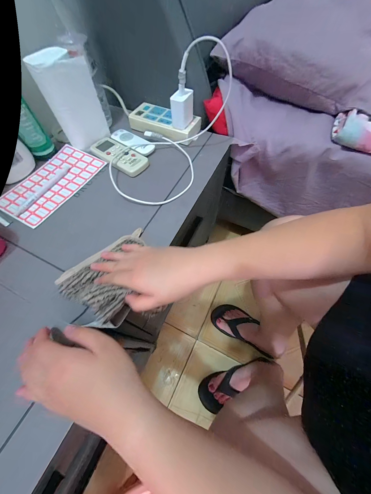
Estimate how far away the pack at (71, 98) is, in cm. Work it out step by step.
Endpoints: (46, 48), (98, 141)
Actual size ≈ 21.3 cm
Apparent size = sqrt((98 - 46)^2 + (141 - 48)^2) = 107 px
Focal length ≈ 190 px
Distance from the camera = focal length * actual size / apparent size = 190 * 21.3 / 107 = 37.8 cm
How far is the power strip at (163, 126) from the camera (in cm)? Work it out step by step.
Endpoints: (129, 113), (199, 132)
Actual size ≈ 17.5 cm
Apparent size = sqrt((199 - 129)^2 + (132 - 113)^2) = 73 px
Distance from the camera = focal length * actual size / apparent size = 190 * 17.5 / 73 = 45.5 cm
